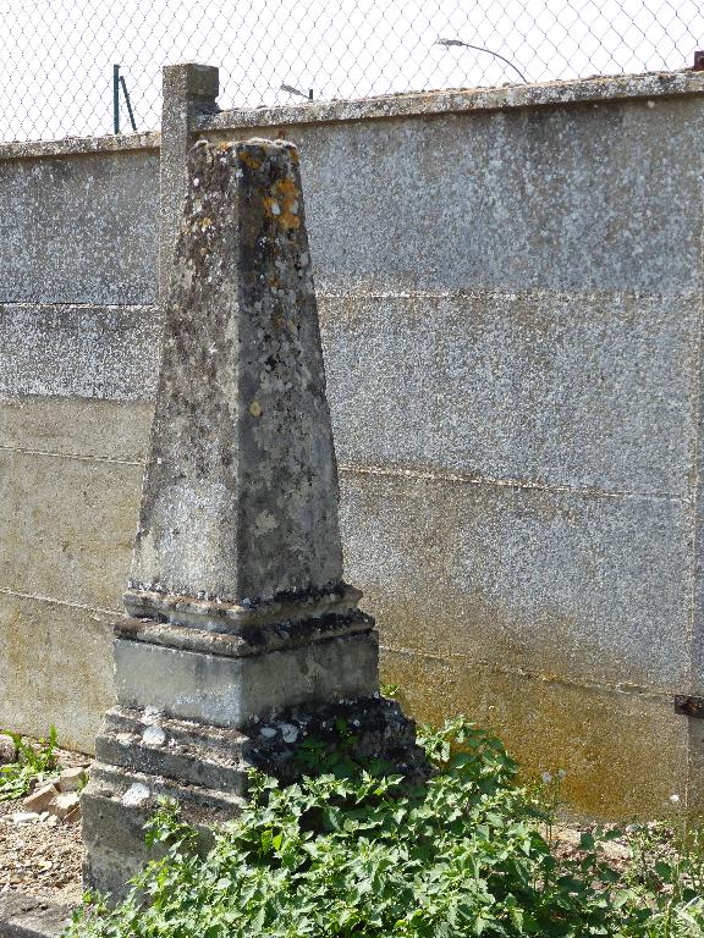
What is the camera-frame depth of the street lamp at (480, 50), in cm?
512.9
